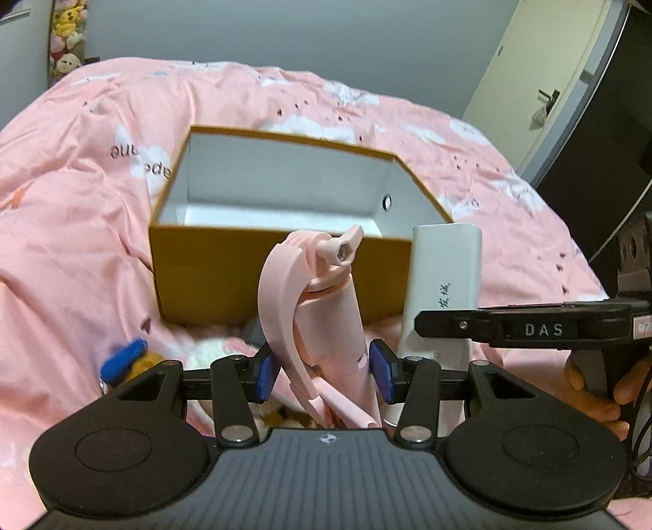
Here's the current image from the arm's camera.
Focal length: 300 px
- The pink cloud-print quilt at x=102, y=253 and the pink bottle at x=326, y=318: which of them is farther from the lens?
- the pink cloud-print quilt
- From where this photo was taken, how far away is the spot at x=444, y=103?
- approx. 220.5 centimetres
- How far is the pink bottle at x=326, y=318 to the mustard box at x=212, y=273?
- approx. 14.0 centimetres
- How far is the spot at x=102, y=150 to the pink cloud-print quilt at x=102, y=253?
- approx. 22.0 centimetres
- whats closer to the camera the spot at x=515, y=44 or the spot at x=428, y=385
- the spot at x=428, y=385
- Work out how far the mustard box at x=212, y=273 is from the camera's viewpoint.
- approx. 23.1 centimetres
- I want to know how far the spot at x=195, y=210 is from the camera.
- approx. 38.9 centimetres
